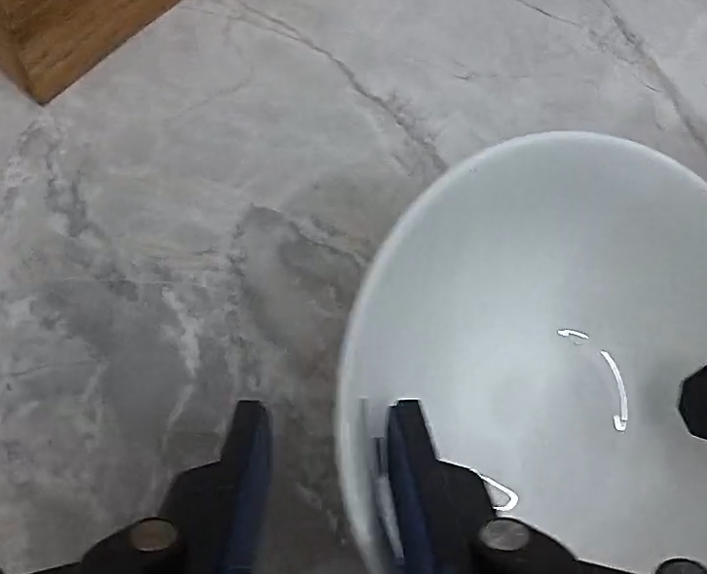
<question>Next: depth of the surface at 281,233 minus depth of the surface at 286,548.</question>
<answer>2.9 centimetres</answer>
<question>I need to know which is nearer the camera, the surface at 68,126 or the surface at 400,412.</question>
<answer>The surface at 400,412</answer>
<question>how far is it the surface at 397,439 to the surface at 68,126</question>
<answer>15.9 centimetres</answer>
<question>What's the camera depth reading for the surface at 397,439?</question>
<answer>10.4 centimetres</answer>
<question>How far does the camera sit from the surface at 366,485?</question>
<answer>10.5 centimetres</answer>
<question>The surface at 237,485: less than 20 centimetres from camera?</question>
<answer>Yep</answer>
